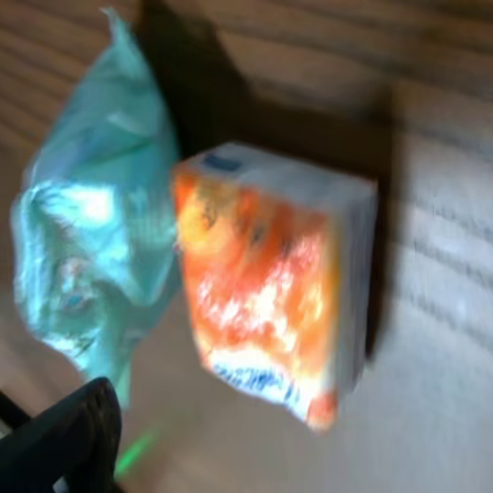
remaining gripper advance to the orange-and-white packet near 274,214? 1.0 in
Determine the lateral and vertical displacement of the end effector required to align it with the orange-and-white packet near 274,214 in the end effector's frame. left by 0.2 in, up by 1.4 in
